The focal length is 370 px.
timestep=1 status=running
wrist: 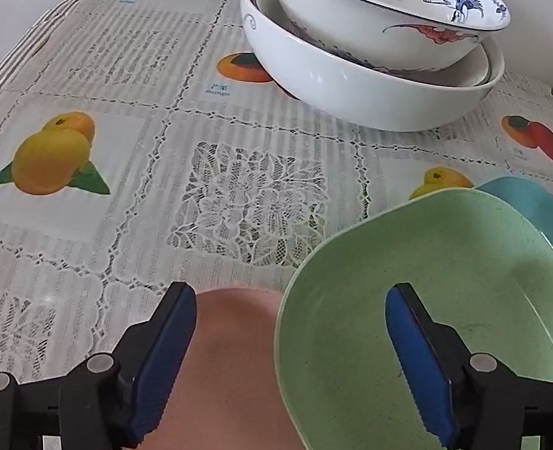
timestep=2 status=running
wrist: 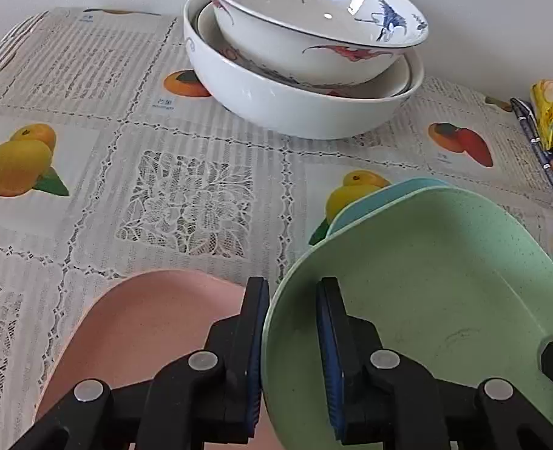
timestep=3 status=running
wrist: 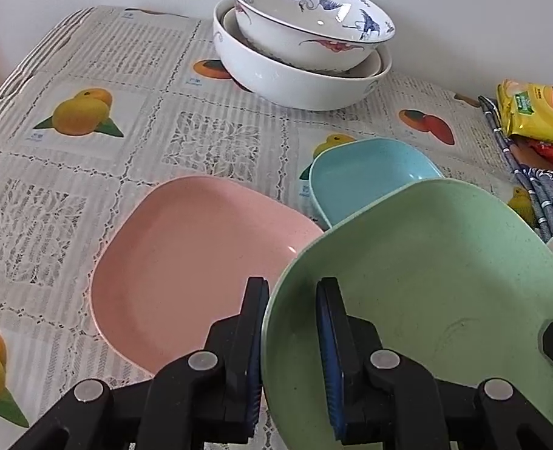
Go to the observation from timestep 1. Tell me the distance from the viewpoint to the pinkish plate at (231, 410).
~13.9 cm

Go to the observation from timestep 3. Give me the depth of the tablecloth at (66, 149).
~27.4 cm

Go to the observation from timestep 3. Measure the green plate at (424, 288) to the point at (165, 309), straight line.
~15.2 cm

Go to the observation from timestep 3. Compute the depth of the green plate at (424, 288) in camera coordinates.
~14.5 cm

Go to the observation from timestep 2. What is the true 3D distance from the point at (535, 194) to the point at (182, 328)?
~36.4 cm

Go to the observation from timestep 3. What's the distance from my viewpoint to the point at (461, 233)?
~15.6 cm

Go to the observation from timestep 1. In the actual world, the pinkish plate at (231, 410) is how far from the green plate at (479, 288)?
~12.5 cm

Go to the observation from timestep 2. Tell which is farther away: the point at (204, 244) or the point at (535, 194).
the point at (535, 194)

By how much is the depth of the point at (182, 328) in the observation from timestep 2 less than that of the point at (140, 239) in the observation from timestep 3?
5.4 cm

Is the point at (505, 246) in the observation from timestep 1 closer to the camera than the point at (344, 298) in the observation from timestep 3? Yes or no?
no

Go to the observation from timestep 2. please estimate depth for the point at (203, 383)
~7.6 cm

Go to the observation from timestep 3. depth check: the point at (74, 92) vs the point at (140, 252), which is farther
the point at (74, 92)

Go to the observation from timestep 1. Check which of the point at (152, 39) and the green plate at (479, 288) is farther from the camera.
the point at (152, 39)

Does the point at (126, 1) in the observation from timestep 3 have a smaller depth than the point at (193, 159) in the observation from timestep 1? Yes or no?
no

